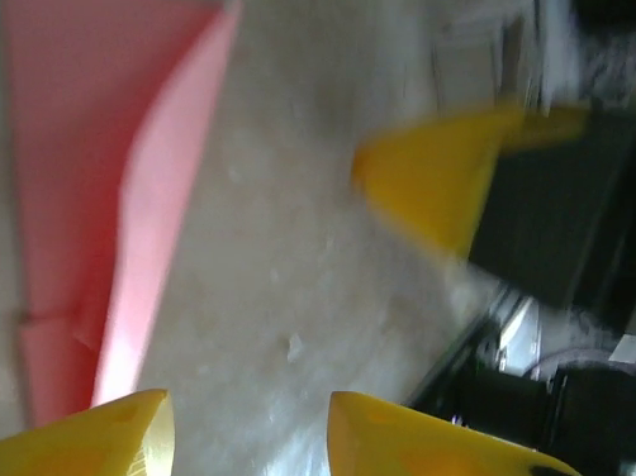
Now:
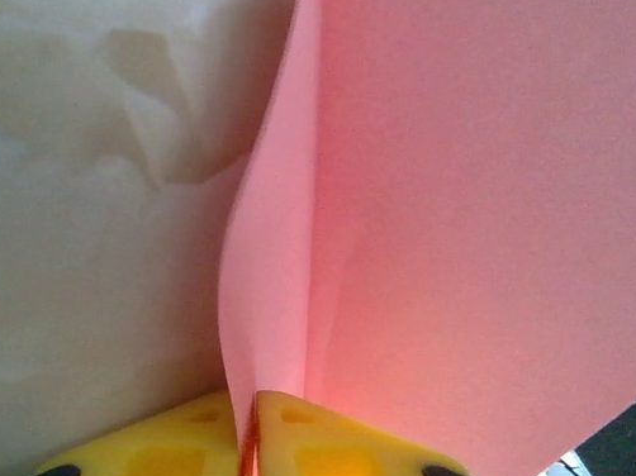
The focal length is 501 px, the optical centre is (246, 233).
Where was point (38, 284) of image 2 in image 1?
out of view
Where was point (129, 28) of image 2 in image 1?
out of view
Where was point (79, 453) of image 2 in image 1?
on the gripper
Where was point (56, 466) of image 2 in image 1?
on the gripper
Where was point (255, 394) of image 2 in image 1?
on the gripper
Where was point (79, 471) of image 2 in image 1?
on the gripper
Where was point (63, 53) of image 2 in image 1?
out of view
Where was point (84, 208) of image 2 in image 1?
out of view
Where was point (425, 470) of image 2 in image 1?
on the gripper
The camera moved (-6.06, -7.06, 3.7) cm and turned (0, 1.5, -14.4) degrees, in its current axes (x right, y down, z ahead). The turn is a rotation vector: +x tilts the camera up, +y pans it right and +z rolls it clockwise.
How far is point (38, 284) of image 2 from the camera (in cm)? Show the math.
Same point in image 1: out of view, so can't triangulate
Depth ≈ 6.1 cm
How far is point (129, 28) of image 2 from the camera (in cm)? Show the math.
Same point in image 1: out of view, so can't triangulate
Depth ≈ 6.0 cm
